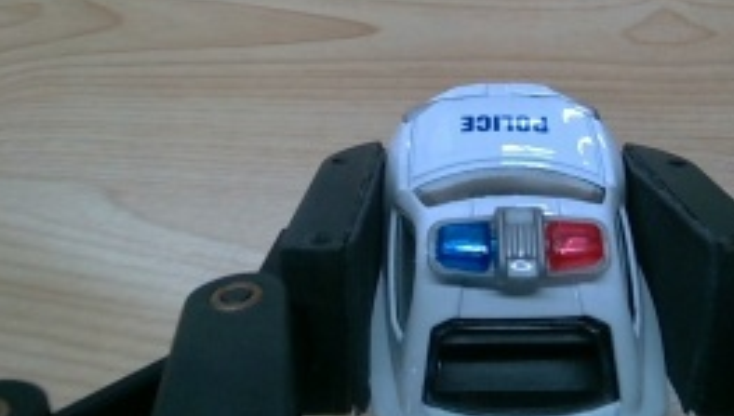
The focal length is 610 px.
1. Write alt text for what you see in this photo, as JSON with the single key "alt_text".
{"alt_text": "A white toy police car with blue and red roof lights between two black gripper fingers, above a wood-grain surface."}
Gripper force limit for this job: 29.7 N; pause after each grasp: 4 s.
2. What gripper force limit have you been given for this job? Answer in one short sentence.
The gripper force limit is 29.7 N.
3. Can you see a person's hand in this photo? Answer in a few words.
No, no hand is visible.
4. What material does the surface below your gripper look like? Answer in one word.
Wood
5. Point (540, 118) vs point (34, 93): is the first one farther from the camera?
no
